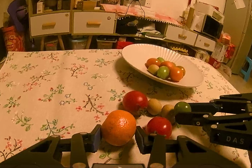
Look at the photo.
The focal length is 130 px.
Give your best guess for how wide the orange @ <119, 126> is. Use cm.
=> 4
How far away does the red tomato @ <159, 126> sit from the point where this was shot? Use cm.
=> 16
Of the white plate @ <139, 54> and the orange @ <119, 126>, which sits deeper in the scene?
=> white plate
